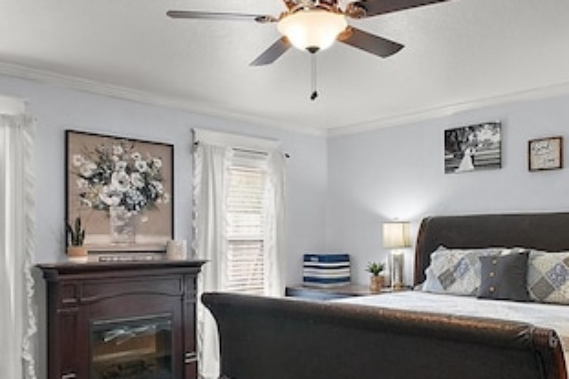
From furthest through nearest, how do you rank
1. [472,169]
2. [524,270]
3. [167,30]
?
[472,169] → [524,270] → [167,30]

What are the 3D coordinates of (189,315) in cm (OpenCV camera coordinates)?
(-83, 111, 483)

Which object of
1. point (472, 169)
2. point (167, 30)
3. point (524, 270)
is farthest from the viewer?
point (472, 169)

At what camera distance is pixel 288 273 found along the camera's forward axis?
6.03m

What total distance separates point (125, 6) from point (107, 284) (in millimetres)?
2125

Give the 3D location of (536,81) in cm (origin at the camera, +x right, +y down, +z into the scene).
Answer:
(198, -82, 458)

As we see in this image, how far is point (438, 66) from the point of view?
13.8 ft

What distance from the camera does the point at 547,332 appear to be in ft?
6.77

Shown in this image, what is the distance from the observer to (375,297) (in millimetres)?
4314

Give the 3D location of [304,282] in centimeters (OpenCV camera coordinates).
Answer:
(22, 103, 612)

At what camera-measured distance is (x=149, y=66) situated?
4.20 metres

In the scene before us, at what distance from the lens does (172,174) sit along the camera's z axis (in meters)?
5.08

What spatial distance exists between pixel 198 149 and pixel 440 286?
244 cm

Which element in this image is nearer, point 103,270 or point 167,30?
point 167,30

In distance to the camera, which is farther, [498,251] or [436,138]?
[436,138]

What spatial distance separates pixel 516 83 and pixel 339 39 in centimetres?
246

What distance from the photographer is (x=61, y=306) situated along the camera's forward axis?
408 cm

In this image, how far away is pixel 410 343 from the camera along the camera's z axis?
254cm

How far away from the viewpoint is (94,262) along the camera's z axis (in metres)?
4.26

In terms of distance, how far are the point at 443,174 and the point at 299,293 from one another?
1.82 meters

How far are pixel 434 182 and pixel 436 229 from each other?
21.0 inches

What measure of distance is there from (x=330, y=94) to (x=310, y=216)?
178 cm

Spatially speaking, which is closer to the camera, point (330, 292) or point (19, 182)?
point (19, 182)
